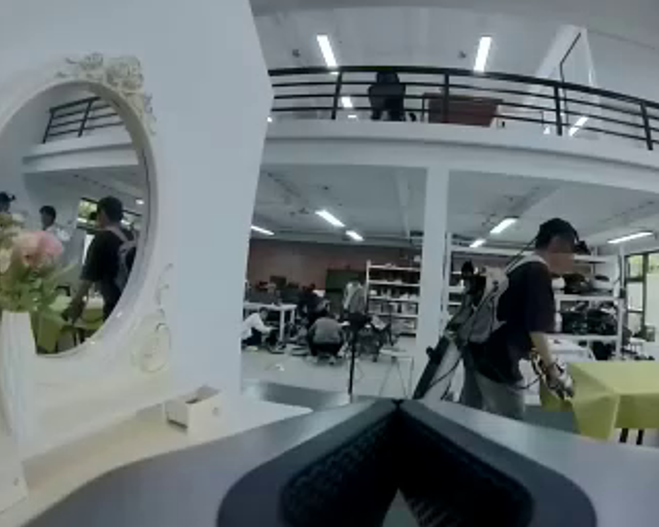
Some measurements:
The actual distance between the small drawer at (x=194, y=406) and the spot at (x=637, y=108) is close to 15.9 ft.
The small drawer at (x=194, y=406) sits 2.4 ft from the camera.
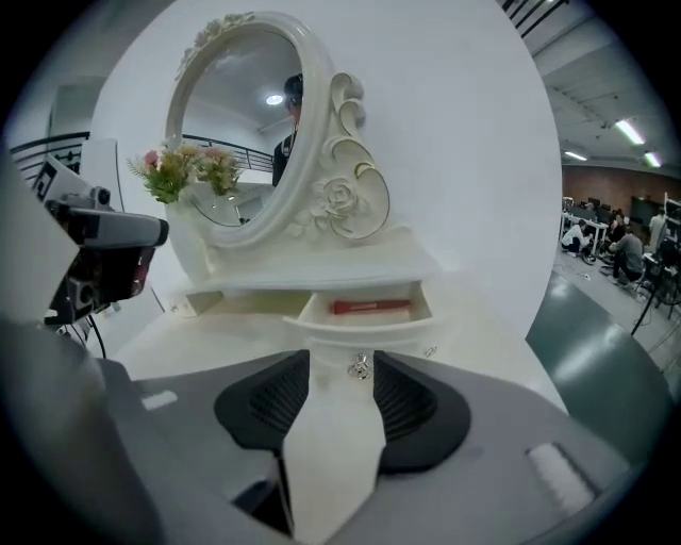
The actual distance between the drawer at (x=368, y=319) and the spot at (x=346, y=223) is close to 0.6 ft.
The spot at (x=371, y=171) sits 0.8 ft from the camera.
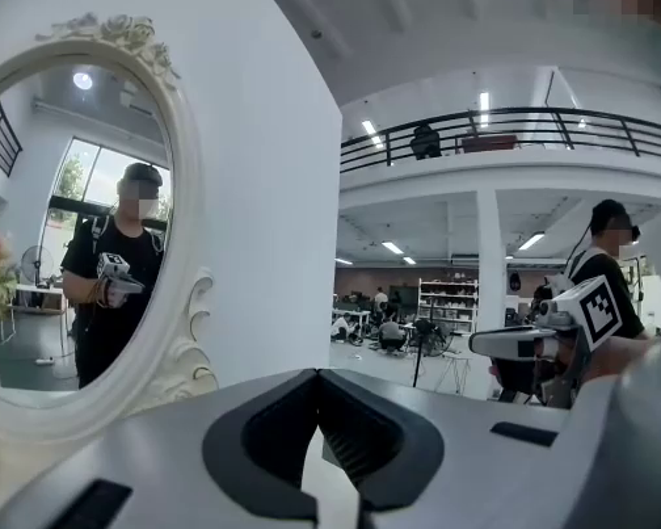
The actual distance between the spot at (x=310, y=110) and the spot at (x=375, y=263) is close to 15.2 ft.
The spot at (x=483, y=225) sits 6.1 ft from the camera.
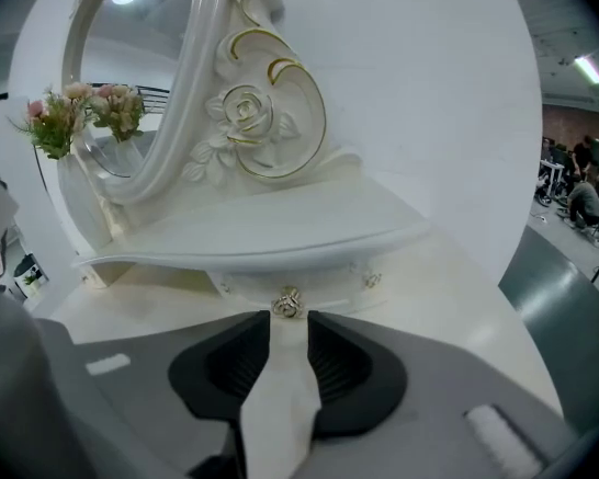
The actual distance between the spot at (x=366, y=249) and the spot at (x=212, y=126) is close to 0.7 ft.
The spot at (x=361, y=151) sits 0.6 ft from the camera.
